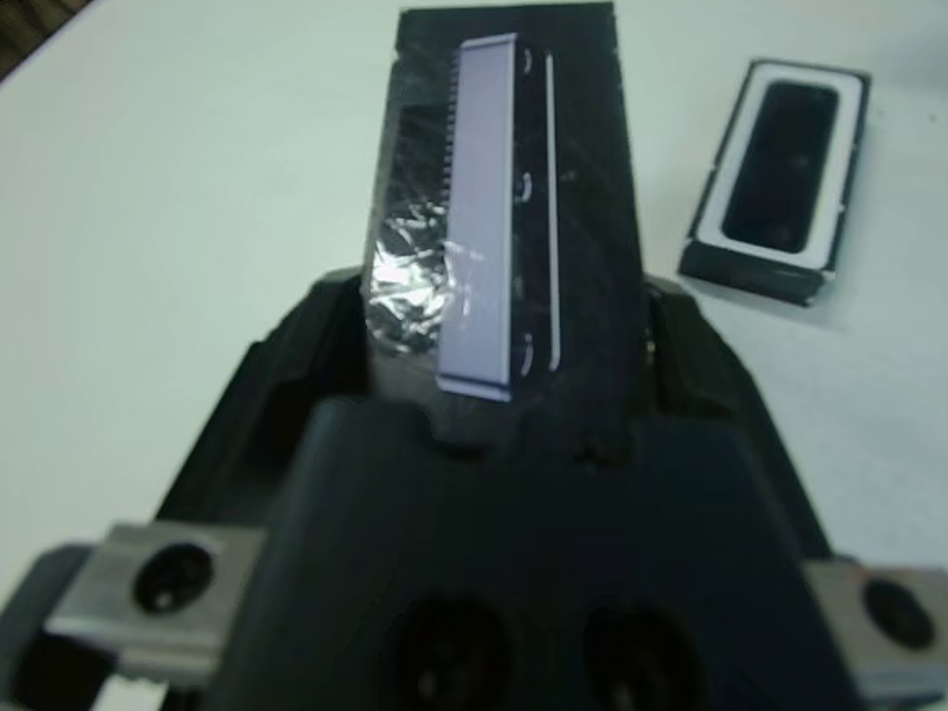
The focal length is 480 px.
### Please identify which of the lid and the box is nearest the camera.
lid

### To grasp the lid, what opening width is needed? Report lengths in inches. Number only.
2.1

